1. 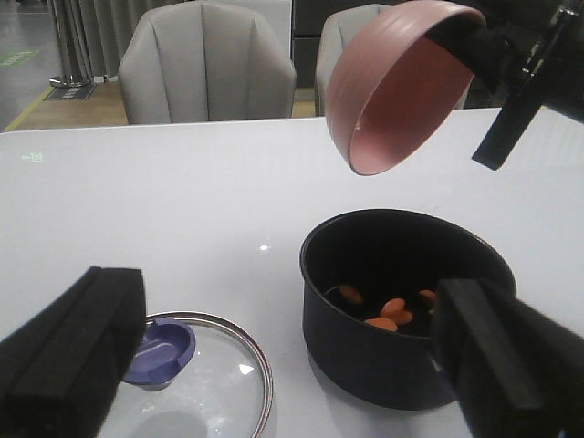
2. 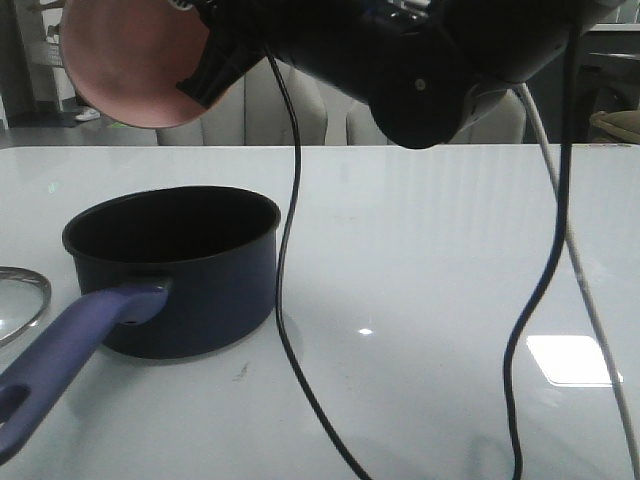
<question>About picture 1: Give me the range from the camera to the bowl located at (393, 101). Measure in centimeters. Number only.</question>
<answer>36.7</answer>
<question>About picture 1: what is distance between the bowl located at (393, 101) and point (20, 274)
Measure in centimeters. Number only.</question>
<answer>42.0</answer>
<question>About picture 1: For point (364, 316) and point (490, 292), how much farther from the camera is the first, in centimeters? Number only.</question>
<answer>33.8</answer>
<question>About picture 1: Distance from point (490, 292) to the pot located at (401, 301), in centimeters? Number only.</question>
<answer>35.7</answer>
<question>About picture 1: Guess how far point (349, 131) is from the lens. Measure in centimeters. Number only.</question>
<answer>28.4</answer>
